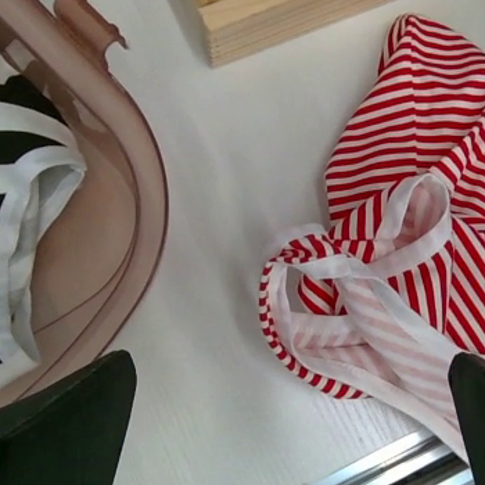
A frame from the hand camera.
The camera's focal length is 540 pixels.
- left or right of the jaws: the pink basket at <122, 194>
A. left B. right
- A
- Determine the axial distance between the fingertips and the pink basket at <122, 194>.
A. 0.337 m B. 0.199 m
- B
